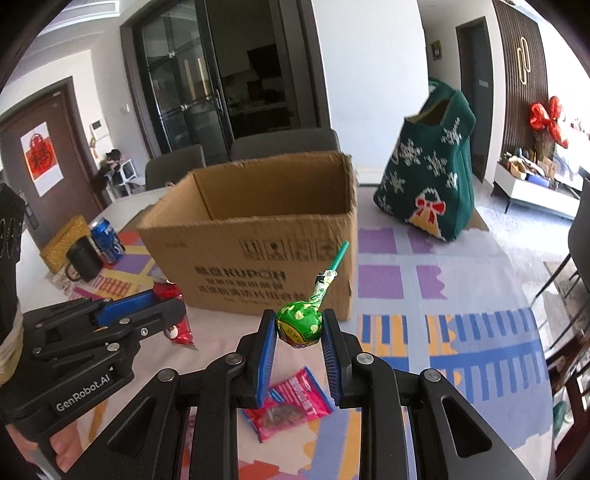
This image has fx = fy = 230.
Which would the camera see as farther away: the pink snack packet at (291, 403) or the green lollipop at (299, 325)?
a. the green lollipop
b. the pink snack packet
b.
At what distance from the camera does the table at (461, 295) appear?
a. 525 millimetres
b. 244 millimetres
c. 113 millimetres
b.
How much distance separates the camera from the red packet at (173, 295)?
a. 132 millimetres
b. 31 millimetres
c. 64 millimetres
a.
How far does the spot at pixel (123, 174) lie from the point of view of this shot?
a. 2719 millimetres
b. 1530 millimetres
b.
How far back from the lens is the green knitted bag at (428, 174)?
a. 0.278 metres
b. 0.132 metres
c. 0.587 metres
a.
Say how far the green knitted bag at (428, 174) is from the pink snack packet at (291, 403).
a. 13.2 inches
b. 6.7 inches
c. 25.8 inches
a.
